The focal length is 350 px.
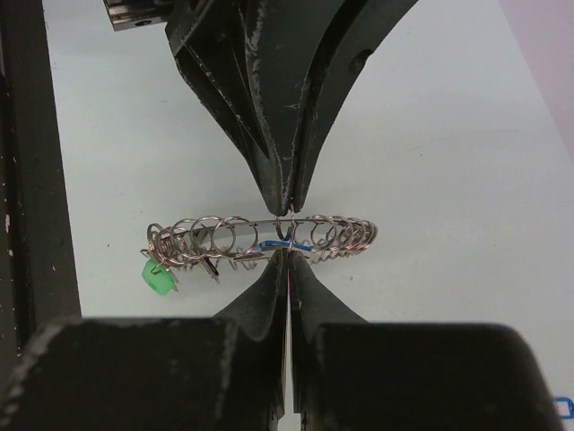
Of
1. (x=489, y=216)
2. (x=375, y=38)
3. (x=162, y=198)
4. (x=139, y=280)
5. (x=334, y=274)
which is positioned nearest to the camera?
(x=375, y=38)

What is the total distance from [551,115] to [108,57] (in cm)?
64.5

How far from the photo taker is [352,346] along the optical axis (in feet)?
0.107

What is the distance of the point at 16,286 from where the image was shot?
273 millimetres

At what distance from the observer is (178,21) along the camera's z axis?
11.6cm

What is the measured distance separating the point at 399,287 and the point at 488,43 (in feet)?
1.495

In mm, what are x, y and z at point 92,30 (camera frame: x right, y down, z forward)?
(-202, -191, 353)

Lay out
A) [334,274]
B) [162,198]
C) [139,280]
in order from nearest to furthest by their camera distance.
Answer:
1. [139,280]
2. [162,198]
3. [334,274]

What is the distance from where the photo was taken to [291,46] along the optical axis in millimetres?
92

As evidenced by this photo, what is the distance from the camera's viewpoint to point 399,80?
479mm

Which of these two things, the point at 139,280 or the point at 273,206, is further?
the point at 139,280

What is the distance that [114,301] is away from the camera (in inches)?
11.51

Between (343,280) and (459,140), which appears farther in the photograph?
(459,140)

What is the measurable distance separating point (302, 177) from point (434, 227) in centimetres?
32.7

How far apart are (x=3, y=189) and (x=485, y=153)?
557 mm

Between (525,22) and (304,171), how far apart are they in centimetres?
66.6

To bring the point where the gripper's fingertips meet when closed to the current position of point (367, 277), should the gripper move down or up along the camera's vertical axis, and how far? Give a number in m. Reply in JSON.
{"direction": "down", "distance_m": 0.046}

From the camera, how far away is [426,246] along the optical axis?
413mm

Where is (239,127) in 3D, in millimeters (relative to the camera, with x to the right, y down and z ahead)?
(-22, -39, 151)

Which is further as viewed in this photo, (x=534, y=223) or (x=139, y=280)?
(x=534, y=223)

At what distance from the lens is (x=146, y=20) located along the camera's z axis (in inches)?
4.79

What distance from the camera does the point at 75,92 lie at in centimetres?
33.1

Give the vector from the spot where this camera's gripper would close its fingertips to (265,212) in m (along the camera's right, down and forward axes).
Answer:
(-0.024, -0.023, 0.209)

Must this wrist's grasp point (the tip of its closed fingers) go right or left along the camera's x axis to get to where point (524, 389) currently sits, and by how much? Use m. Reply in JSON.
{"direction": "right", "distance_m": 0.022}

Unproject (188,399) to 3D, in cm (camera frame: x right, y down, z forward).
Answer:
(-0.9, 1.6, 3.0)

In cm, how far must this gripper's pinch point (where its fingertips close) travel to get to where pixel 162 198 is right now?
21.8

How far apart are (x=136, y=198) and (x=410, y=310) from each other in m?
0.302
